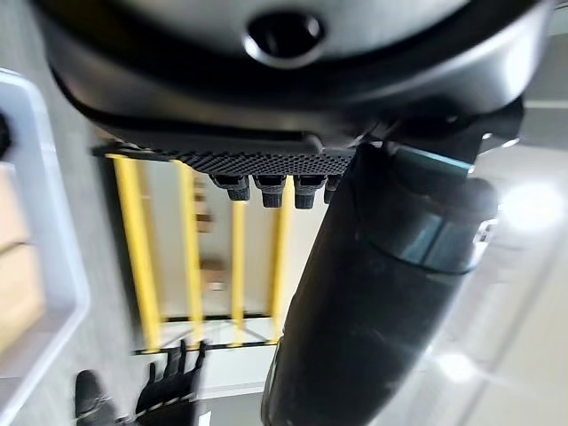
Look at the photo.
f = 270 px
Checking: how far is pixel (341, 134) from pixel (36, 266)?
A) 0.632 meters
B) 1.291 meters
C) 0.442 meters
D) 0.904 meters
D)
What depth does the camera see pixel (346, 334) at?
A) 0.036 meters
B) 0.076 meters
B)
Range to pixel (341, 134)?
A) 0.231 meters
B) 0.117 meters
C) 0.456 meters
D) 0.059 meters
D)
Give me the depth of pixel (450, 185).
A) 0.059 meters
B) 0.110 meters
A)
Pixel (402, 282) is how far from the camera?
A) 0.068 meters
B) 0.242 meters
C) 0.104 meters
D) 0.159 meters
A)
